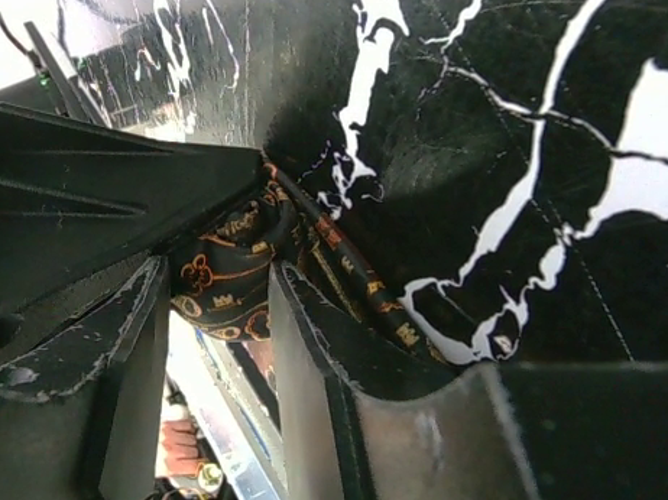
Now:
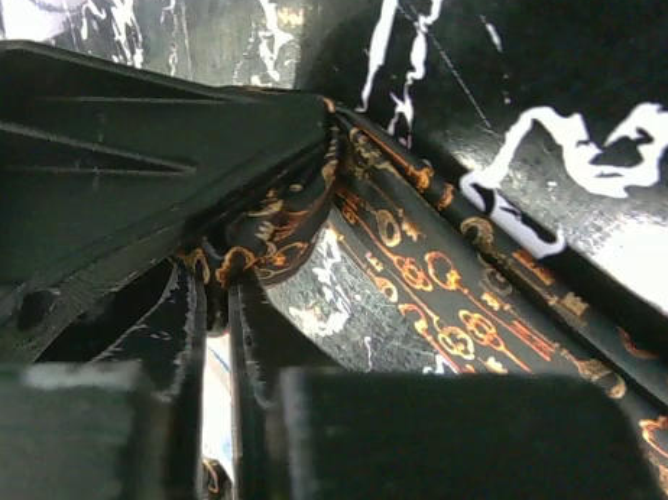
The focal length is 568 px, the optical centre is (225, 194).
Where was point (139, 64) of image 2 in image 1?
[191, 126]
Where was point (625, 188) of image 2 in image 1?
out of view
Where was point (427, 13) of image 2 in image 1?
[577, 227]
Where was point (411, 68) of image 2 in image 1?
[537, 274]
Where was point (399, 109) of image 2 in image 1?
[509, 306]
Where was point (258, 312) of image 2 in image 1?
on the gripper
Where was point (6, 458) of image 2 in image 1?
on the gripper
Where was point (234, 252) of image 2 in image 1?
moved
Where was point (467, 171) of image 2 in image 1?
hidden
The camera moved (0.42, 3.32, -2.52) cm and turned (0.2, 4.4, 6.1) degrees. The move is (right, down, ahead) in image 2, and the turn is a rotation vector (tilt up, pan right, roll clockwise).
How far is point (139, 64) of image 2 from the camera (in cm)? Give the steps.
Same point in image 1: (191, 126)
Lens distortion: small
Corrected for the turn = (191, 126) rotated by (-0.2, -4.4, -6.1) degrees = (140, 134)
Disparity in y = 134 - 64 = 70 px
Pixels from centre = 134 - 194 = -60 px
Depth = (focal length · move down - pixels from centre · move ahead) / disparity = (568 · 3.32 - (-60) · (-2.52)) / 70 = (1885.76 - 151.2) / 70 = 1734.56 / 70 = 24.8 cm
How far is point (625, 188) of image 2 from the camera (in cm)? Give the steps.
Same point in image 1: out of view, so can't triangulate
Depth by eye ≈ 8.9 cm
